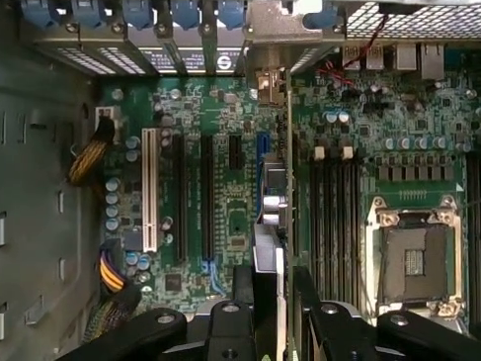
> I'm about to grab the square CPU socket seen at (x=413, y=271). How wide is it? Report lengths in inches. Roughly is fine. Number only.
2
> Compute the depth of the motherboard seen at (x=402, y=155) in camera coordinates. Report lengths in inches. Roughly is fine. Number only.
12
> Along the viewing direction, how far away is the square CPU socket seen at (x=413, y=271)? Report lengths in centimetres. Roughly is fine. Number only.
30
